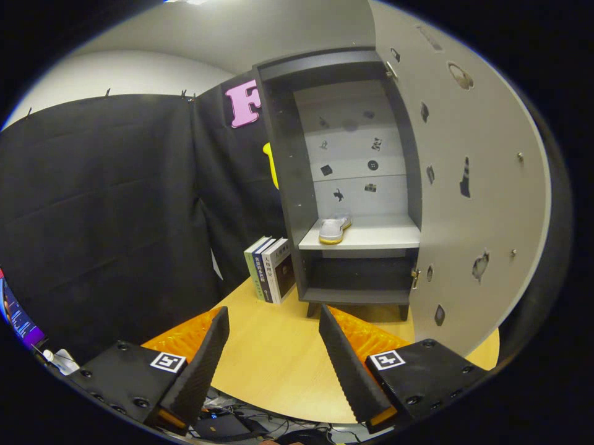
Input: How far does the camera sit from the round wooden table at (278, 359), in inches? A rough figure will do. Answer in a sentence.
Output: The camera sees the round wooden table at (278, 359) at a depth of 18 inches.
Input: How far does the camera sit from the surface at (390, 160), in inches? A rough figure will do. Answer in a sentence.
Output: The camera sees the surface at (390, 160) at a depth of 25 inches.
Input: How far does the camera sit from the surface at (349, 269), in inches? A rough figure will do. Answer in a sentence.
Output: The camera sees the surface at (349, 269) at a depth of 27 inches.
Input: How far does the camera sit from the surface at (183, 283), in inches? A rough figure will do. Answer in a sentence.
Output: The camera sees the surface at (183, 283) at a depth of 35 inches.
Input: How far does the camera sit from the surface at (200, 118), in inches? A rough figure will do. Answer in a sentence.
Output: The camera sees the surface at (200, 118) at a depth of 35 inches.
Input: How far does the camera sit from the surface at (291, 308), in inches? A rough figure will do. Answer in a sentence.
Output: The camera sees the surface at (291, 308) at a depth of 27 inches.
